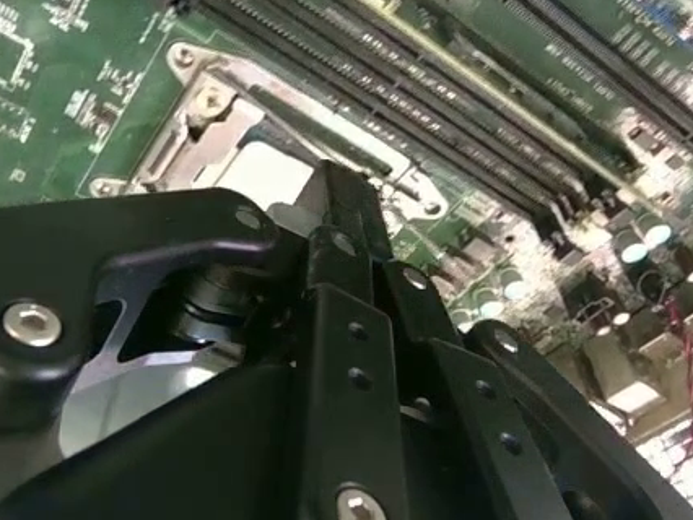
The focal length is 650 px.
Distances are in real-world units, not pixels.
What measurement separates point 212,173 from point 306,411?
0.137 m

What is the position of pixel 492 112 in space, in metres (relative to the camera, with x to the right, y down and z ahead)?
(0.043, -0.044, 0.195)

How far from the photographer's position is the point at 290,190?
20.5 centimetres

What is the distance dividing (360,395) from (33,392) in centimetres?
3.8

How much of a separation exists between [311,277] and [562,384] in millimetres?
48

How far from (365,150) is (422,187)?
25 mm

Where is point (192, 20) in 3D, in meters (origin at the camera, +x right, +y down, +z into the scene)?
(-0.043, -0.067, 0.174)

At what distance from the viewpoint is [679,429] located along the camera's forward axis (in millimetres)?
244

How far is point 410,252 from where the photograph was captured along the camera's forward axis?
0.234 meters

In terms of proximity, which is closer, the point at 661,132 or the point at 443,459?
the point at 443,459

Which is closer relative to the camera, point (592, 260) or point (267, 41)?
point (267, 41)

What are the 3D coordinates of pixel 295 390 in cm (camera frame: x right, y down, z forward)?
(-0.7, 1.7, 8.3)

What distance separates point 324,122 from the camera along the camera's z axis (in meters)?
0.195

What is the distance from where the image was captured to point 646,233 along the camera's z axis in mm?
224

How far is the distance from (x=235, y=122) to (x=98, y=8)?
0.049 meters

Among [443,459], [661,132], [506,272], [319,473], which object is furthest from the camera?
[506,272]

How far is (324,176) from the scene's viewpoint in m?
0.149

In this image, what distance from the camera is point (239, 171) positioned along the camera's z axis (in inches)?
7.78

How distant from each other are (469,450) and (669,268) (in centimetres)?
19.0

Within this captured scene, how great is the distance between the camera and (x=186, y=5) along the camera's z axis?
0.516ft

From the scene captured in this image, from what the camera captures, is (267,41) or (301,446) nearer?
(301,446)

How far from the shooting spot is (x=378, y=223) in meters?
0.143

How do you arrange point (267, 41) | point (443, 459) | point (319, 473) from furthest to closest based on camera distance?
point (267, 41), point (443, 459), point (319, 473)
